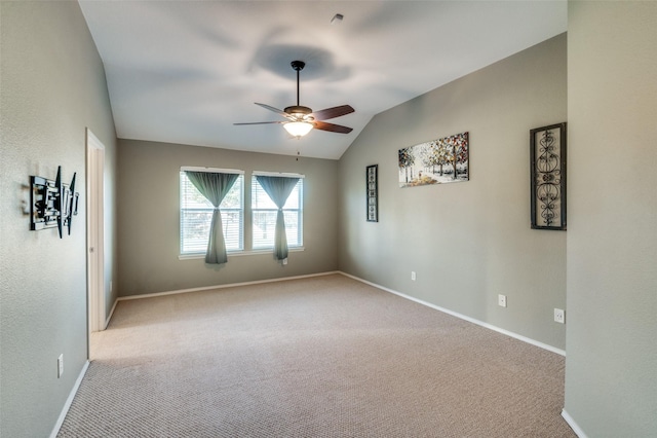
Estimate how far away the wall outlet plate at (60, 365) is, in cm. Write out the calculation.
Opposite edges: (60, 353), (60, 378)
Actual size ≈ 15.9 cm
Size in pixels = 378 − 353 = 25 px
Focal length ≈ 310 px
Depth = focal length × actual size ÷ size in pixels = 310 × 15.9 ÷ 25 = 197.2 cm
